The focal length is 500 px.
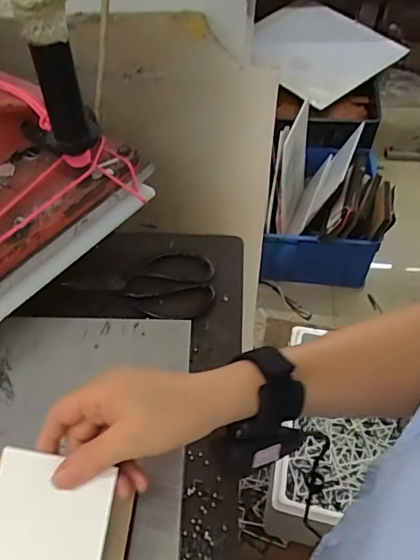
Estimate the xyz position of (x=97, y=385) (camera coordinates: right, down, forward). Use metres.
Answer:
(-0.078, 0.073, 0.337)

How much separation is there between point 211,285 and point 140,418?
255 mm

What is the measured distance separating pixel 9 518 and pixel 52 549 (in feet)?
0.120

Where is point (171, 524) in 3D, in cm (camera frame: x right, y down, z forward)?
(-3.0, 18.9, 38.0)

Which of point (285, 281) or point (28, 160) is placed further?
point (285, 281)

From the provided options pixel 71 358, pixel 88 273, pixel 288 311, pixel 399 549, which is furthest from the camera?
pixel 288 311

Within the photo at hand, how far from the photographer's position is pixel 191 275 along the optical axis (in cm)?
57.1

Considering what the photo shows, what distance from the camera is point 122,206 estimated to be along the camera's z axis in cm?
52.2

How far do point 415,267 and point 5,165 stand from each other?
1828 mm

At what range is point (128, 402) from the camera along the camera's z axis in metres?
0.330

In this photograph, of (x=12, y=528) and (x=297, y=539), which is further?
(x=297, y=539)

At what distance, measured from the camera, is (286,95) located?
2313 mm

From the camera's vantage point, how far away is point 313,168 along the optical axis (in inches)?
91.45

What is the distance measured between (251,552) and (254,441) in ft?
3.194

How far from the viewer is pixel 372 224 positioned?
1835mm

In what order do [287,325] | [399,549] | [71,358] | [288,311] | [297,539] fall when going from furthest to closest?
[288,311], [287,325], [297,539], [71,358], [399,549]

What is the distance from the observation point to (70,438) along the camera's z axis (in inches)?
13.55

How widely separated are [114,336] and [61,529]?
7.91 inches

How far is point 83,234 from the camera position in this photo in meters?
0.497

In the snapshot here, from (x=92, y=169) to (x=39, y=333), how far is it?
0.172 metres

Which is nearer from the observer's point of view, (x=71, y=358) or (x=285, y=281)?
(x=71, y=358)

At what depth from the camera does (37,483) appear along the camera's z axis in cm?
33.2

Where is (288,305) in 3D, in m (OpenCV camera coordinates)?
(0.287, 0.097, 1.917)
